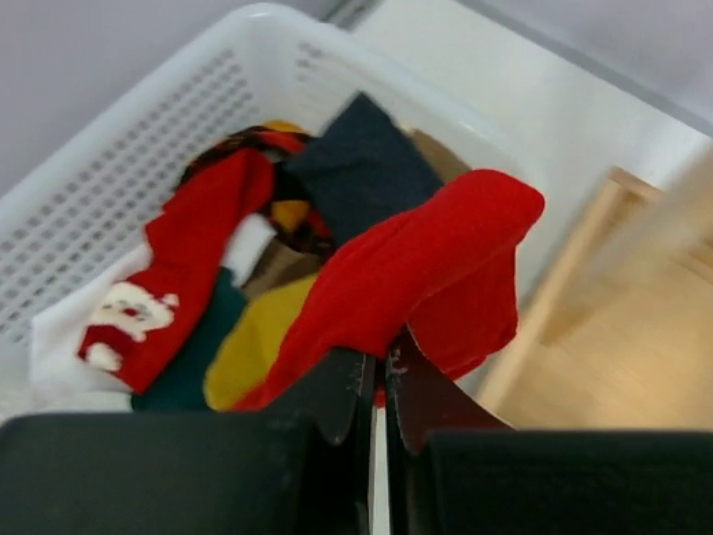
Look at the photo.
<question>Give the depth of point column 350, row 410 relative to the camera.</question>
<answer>8.1 cm.</answer>
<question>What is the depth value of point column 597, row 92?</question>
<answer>50.8 cm.</answer>
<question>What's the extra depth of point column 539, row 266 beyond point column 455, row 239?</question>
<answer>31.0 cm.</answer>
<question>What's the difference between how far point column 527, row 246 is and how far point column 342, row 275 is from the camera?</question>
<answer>32.4 cm.</answer>
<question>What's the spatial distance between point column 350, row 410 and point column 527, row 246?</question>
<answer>38.8 cm.</answer>
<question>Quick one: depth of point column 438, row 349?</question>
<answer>15.1 cm.</answer>
